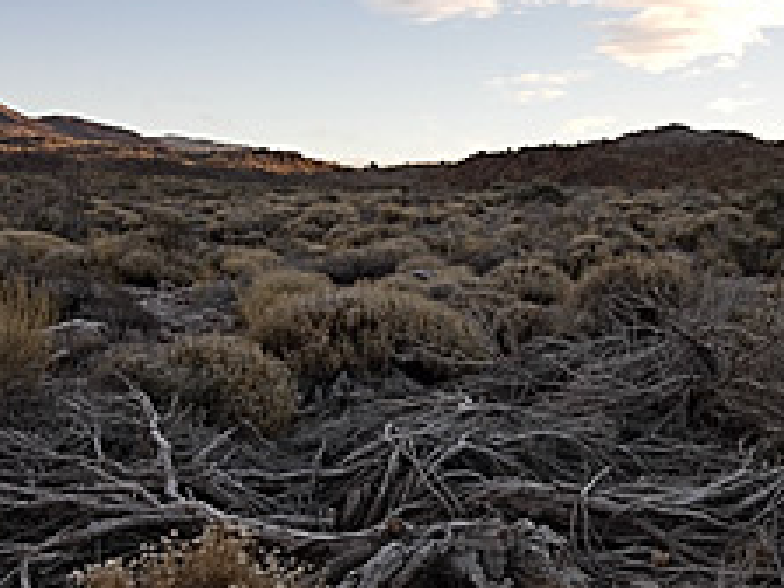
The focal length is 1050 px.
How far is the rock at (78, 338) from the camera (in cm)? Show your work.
Edges: (46, 344), (108, 328)
Real size ≈ 37.6 cm
Apparent size = √((108 - 46)² + (344 - 328)²) = 64 px
Distance = focal length × real size / apparent size = 1050 × 37.6 / 64 = 616.9 cm
